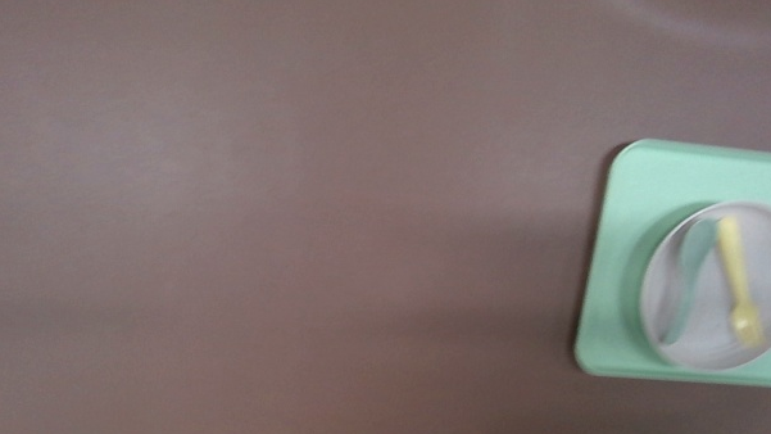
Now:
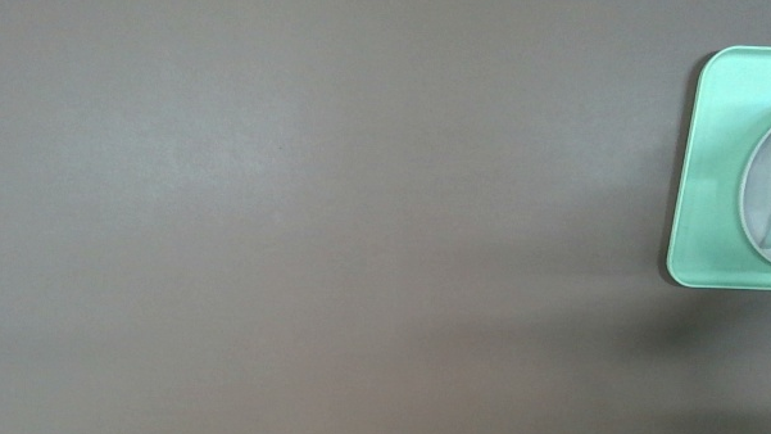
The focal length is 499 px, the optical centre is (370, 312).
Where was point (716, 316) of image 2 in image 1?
[619, 401]
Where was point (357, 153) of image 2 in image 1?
[254, 217]
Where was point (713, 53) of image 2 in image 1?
[626, 144]
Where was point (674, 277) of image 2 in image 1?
[579, 363]
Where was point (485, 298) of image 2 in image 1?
[387, 374]
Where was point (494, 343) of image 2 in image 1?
[395, 420]
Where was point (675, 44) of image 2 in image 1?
[589, 130]
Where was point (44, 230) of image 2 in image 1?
out of view
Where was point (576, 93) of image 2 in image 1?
[489, 171]
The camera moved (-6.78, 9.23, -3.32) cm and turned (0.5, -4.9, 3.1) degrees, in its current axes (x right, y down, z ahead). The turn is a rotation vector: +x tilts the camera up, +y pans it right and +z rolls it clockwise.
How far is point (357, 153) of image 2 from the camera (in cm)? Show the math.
Match in image 1: (254, 217)
Lens distortion: small
Without the rotation = (254, 217) rotated by (-0.5, 4.9, -3.1) degrees = (294, 228)
Parallax in y = 228 - 153 = 75 px
Pixels from centre = 228 - 312 = -84 px
Depth = (focal length * move down - pixels from centre * move ahead) / parallax = (499 * 9.23 - (-84) * (-3.32)) / 75 = (4605.77 - 278.88) / 75 = 4326.89 / 75 = 57.7 cm
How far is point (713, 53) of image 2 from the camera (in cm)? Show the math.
Match in image 1: (626, 144)
Lens distortion: small
Without the rotation = (626, 144) rotated by (-0.5, 4.9, -3.1) degrees = (672, 125)
Parallax in y = 125 - 53 = 72 px
Pixels from centre = 125 - 312 = -187 px
Depth = (focal length * move down - pixels from centre * move ahead) / parallax = (499 * 9.23 - (-187) * (-3.32)) / 72 = (4605.77 - 620.84) / 72 = 3984.93 / 72 = 55.3 cm
